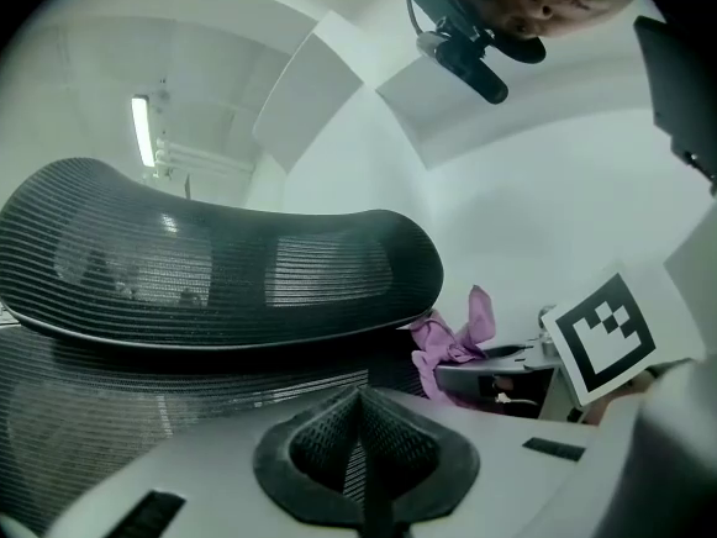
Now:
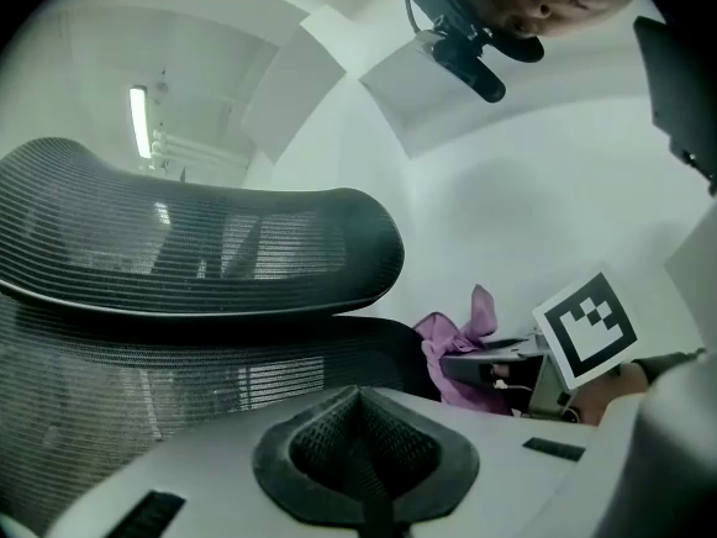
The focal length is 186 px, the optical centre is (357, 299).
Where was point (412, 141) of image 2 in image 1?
[429, 151]
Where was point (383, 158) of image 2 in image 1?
[400, 172]
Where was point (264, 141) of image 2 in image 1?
[276, 150]
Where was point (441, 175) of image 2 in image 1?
[456, 188]
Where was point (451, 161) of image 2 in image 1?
[465, 173]
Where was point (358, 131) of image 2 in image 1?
[376, 145]
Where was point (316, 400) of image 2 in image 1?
on the gripper
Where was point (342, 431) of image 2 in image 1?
on the gripper
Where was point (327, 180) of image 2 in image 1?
[349, 196]
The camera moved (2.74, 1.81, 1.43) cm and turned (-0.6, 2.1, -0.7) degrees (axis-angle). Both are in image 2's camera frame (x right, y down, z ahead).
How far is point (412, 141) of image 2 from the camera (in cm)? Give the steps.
Match in image 1: (429, 151)
Lens distortion: too large to triangulate
Depth ≈ 37.0 cm
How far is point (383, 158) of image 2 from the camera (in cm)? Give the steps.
Match in image 1: (400, 172)
Lens distortion: too large to triangulate
Depth ≈ 30.8 cm
